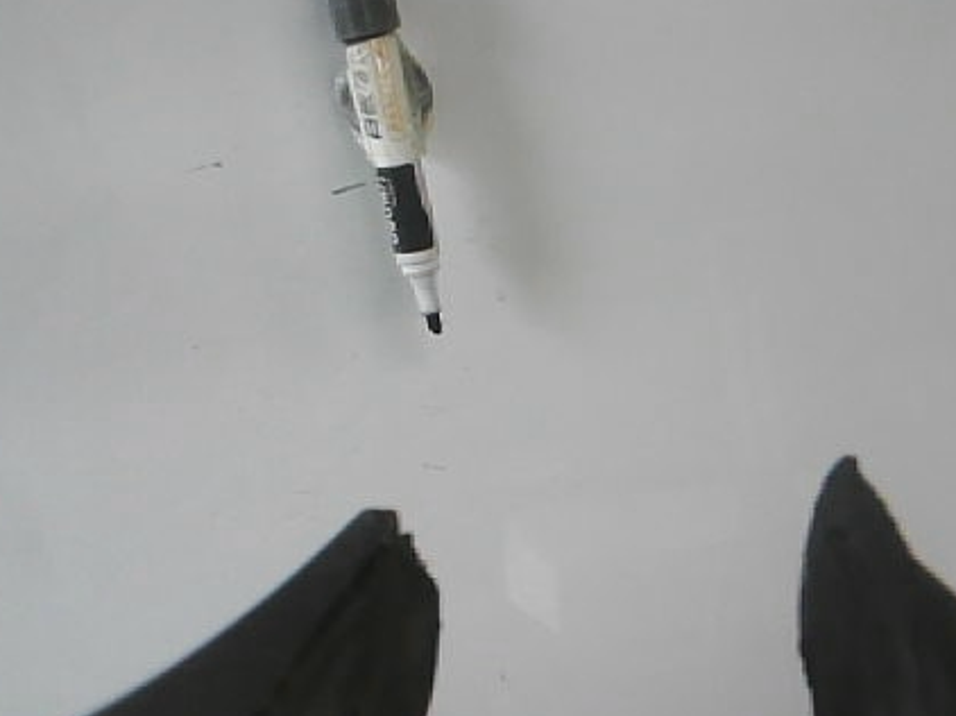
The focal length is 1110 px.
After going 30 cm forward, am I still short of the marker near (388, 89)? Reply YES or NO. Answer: NO
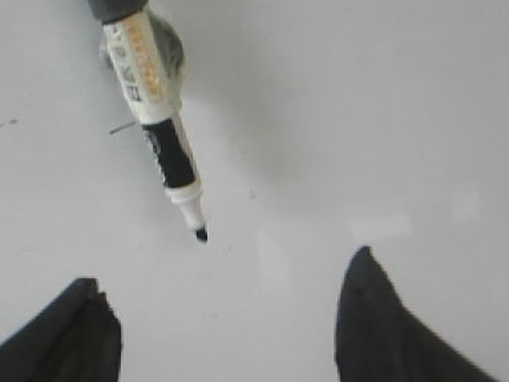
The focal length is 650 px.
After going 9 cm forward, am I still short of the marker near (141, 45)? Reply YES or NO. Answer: YES
